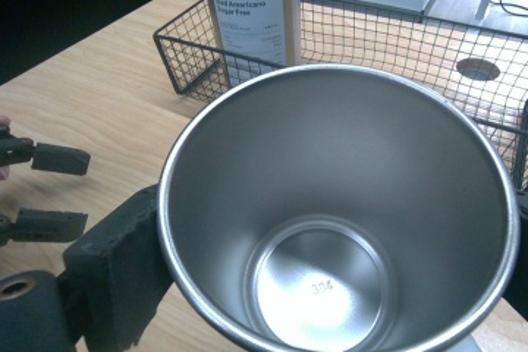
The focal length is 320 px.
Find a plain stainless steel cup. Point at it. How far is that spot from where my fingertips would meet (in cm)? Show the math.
Where the fingertips would meet: at (323, 194), depth ≈ 11.2 cm
Plain stainless steel cup: at (333, 220), depth ≈ 12.6 cm
Forward = object depth − fingertip depth = 12.6 − 11.2 = 1.4 cm
Right of the fingertips ≈ 0.5 cm
Down from the fingertips ≈ 1.1 cm
Distance = √(forward² + right² + down²) = √(1.4² + 0.5² + 1.1²) = 1.8 cm
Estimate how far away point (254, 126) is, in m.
0.097
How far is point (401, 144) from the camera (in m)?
0.099
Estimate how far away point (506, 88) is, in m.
0.365
